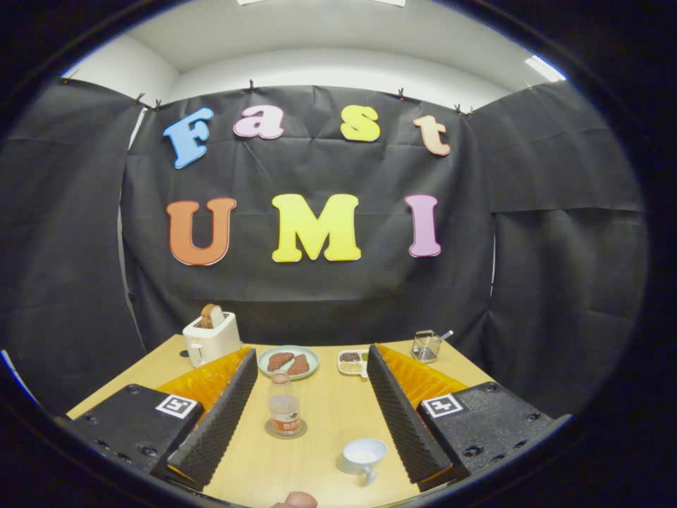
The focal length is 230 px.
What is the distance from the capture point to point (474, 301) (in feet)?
3.283

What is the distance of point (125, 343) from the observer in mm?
639

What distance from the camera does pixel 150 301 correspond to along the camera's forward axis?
774mm

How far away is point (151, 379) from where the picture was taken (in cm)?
42.7

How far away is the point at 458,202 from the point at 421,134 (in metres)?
0.435

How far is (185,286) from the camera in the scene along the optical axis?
31.43 inches

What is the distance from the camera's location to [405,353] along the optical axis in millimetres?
759

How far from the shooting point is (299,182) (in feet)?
2.928

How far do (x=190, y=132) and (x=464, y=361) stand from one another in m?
1.580

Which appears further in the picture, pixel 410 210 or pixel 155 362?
pixel 410 210

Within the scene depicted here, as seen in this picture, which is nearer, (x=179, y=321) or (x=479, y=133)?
(x=179, y=321)

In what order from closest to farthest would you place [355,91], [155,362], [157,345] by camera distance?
[155,362], [157,345], [355,91]

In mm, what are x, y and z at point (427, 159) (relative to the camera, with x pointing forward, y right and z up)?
(979, 441, 525)

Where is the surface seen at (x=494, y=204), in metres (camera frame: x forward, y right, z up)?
(0.981, 0.824, 0.297)

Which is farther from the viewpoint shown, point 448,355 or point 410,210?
point 410,210

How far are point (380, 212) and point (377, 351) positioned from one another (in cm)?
86.6

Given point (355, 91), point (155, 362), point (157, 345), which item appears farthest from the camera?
point (355, 91)

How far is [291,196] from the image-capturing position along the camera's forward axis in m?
0.884

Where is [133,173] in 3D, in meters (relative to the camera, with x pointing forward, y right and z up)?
(0.702, -0.945, 0.464)

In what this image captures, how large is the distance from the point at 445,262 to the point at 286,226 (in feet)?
2.358

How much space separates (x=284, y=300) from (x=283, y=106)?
1021 mm

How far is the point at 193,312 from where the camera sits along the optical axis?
803 millimetres

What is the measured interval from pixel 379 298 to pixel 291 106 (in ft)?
3.552
